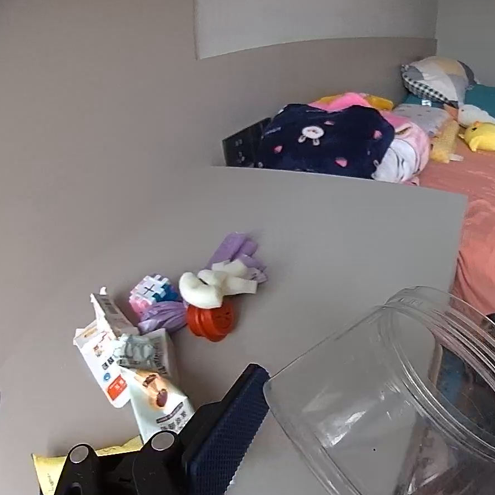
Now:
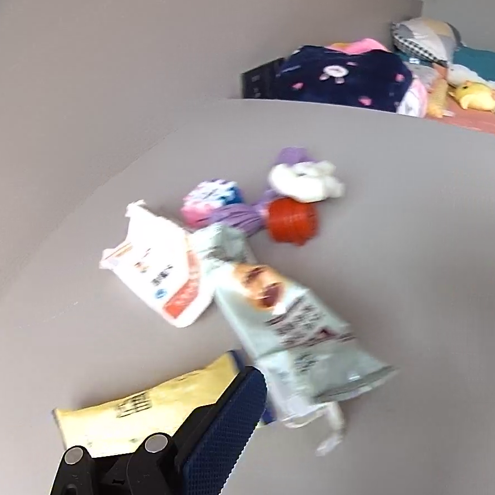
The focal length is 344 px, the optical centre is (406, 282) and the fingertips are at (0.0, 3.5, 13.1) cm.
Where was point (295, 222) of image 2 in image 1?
[202, 323]
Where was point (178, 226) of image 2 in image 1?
[115, 323]
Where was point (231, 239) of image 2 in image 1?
[141, 346]
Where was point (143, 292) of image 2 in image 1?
[96, 373]
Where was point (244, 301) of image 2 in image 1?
[145, 399]
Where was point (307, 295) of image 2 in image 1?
[184, 402]
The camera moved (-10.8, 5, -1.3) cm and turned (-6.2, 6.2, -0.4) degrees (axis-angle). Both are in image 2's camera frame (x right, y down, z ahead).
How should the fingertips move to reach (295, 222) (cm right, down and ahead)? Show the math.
Same point in image 1: (202, 323)
Lens distortion: too large to triangulate
Estimated depth ≈ 24.0 cm
Right of the camera ≈ -8.1 cm
Down from the camera ≈ -4.4 cm
From the fingertips = (right, down, depth) − fingertips = (-8.1, -4.4, 24.0) − (0.0, 3.5, 13.1) = (-8.1, -7.9, 10.9) cm
Is that point where the fingertips would close? no
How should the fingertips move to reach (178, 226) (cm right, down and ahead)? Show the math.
Same point in image 1: (115, 323)
Lens distortion: too large to triangulate
Estimated depth ≈ 18.7 cm
Right of the camera ≈ -15.0 cm
Down from the camera ≈ -3.6 cm
From the fingertips = (right, down, depth) − fingertips = (-15.0, -3.6, 18.7) − (0.0, 3.5, 13.1) = (-15.0, -7.1, 5.6) cm
Is that point where the fingertips would close? no
